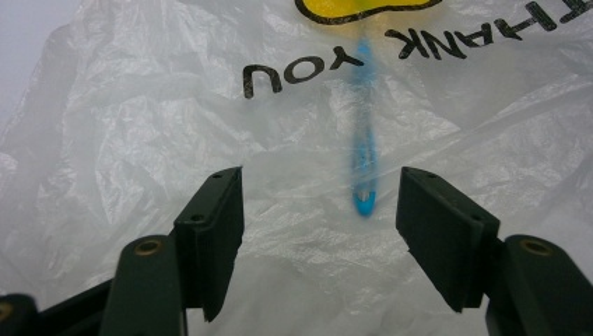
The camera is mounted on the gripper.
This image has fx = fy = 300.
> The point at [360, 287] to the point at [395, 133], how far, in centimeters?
Just about 9.2 cm.
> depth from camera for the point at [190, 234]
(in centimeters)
Around 6.8 cm.
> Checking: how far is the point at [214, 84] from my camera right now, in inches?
8.1 in.
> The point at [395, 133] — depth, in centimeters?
Maybe 18.3 cm.
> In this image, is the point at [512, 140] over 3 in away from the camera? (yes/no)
Yes.
